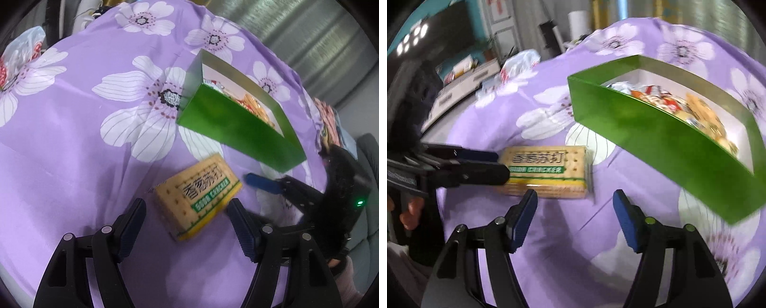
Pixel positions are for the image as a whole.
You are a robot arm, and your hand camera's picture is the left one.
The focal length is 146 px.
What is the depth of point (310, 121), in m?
0.51
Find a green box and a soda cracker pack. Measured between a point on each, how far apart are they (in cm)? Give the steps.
Green box: pixel (236, 128), depth ~ 19.0 cm
Soda cracker pack: pixel (196, 194), depth ~ 13.3 cm
Difference in the image plane ~ 9.7 cm
Depth difference = 19.0 - 13.3 = 5.7 cm
Total distance = sqrt(difference in the image plane**2 + depth difference**2) = sqrt(9.7**2 + 5.7**2) = 11.3 cm
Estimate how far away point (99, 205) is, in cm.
9.9
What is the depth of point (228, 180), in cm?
16.1
